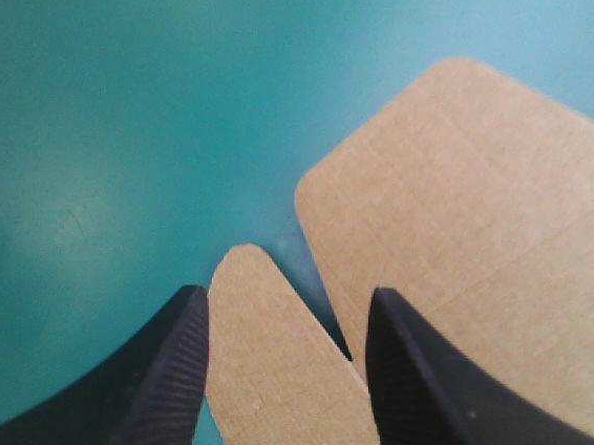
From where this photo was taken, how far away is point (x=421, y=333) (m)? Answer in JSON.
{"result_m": 0.099}
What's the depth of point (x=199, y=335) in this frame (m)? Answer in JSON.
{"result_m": 0.111}
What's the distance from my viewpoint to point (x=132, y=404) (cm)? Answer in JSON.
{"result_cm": 7.4}
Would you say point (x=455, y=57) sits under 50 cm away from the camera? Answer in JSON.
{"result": true}
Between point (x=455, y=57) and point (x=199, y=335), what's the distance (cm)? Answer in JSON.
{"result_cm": 28.2}
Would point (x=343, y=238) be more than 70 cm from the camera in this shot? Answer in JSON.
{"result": false}
